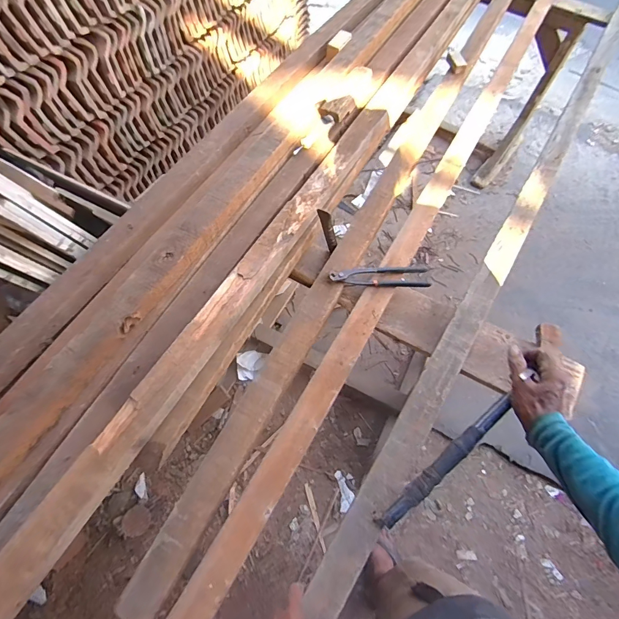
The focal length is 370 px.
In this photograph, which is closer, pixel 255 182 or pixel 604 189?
pixel 255 182

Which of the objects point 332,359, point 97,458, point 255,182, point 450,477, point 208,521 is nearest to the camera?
point 97,458

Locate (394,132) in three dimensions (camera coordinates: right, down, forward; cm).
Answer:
(51.0, -106.9, 219.1)

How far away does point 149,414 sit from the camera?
1.899 feet

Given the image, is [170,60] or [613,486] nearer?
[613,486]

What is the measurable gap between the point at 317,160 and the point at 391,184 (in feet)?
0.677

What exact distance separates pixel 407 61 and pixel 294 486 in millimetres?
1419

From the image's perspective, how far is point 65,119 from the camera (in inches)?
46.35

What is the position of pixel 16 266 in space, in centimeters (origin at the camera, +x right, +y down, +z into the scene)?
(-52.2, -7.8, 64.6)

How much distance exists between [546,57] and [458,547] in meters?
1.975

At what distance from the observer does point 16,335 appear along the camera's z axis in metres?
0.620

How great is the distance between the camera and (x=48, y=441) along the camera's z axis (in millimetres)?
590

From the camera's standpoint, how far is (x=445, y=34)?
118.4 centimetres

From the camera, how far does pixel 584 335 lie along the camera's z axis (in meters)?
1.613

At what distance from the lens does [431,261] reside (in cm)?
179.0

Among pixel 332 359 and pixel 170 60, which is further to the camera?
pixel 170 60

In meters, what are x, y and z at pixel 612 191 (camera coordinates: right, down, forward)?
(1.691, -0.664, 2.062)

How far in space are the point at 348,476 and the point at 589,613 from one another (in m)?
0.824

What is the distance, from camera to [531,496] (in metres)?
1.318

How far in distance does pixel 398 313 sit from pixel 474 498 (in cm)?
90.7

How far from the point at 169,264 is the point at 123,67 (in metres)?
1.042

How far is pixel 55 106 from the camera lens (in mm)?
1133

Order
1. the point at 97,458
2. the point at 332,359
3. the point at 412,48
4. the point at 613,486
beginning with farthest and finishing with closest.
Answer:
the point at 412,48
the point at 332,359
the point at 97,458
the point at 613,486
